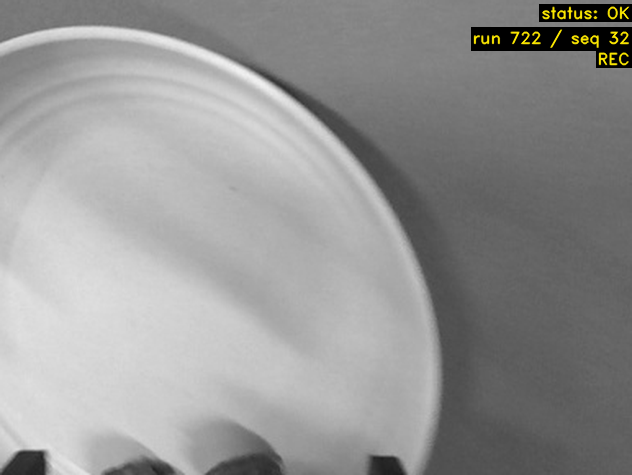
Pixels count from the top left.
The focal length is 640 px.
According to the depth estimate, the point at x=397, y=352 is 19.2 cm from the camera.
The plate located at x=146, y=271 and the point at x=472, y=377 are 11.2 cm apart.
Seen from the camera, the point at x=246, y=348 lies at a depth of 21.3 cm.
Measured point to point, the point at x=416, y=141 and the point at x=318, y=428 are 10.0 cm apart.
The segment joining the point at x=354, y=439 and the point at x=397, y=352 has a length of 3.8 cm.
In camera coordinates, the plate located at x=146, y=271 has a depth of 21.3 cm.
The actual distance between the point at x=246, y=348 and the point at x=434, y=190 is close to 8.1 cm.
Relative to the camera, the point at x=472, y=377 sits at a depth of 20.3 cm.
